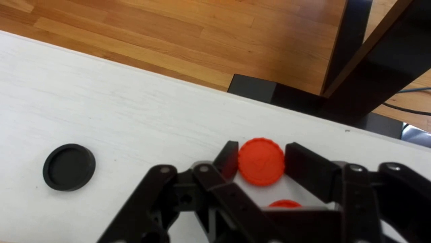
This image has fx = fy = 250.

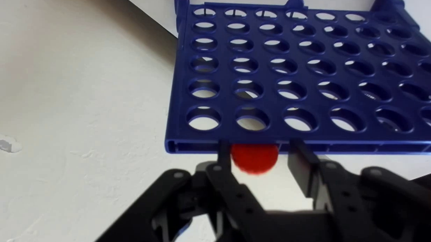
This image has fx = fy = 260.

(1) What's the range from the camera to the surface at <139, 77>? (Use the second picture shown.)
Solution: 335 mm
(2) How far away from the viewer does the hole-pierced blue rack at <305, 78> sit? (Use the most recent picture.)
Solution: 212 mm
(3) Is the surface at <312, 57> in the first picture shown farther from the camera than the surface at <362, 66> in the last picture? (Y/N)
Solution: Y
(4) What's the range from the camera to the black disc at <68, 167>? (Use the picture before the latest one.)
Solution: 164 mm
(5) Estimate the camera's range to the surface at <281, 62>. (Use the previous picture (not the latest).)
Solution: 933 mm
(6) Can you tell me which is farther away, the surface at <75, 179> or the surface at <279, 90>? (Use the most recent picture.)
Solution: The surface at <75, 179>
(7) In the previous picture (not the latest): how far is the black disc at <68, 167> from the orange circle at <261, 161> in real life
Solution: 127 mm
